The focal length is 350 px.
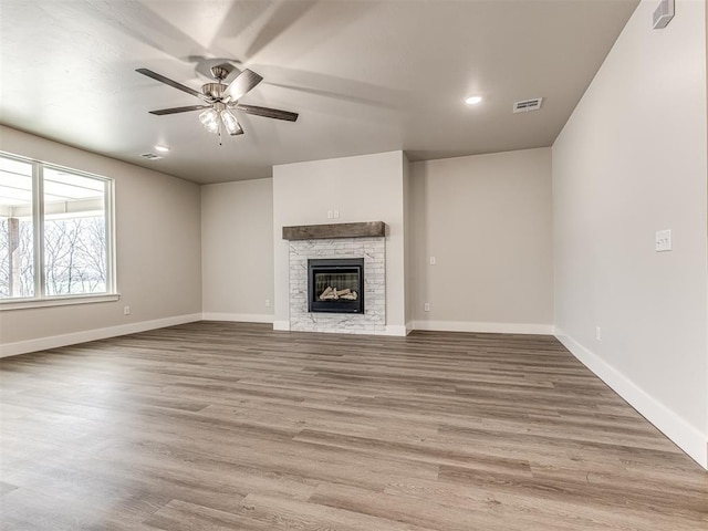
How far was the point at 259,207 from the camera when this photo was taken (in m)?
6.52

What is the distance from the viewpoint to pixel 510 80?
10.3 feet

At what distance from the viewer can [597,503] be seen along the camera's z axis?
1.44 m

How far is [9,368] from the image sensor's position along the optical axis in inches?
140

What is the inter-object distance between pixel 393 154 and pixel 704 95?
3.68 metres

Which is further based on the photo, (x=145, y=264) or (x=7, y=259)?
(x=145, y=264)

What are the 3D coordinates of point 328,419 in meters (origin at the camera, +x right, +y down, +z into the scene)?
(-0.17, 1.01, 2.29)

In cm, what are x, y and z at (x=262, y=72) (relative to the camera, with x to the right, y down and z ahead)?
(-78, -165, 301)

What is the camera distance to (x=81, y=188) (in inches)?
197

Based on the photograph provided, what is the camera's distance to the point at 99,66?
2881 mm

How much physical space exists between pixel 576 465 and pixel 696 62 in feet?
6.76

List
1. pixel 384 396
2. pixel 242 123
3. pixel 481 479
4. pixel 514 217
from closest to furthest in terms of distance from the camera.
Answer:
pixel 481 479 < pixel 384 396 < pixel 242 123 < pixel 514 217

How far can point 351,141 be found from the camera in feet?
15.3

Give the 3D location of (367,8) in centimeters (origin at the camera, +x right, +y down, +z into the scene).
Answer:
(9, -166, 227)

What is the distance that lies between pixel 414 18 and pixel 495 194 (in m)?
3.39

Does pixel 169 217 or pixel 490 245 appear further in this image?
pixel 169 217

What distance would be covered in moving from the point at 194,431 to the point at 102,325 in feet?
13.2

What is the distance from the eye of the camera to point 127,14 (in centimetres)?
230

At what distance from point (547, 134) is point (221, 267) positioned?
5791 millimetres

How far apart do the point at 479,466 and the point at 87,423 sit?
2.43m

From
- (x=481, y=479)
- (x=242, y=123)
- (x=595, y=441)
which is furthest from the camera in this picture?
(x=242, y=123)

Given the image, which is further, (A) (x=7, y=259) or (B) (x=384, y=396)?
(A) (x=7, y=259)

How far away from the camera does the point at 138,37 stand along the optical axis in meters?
2.51
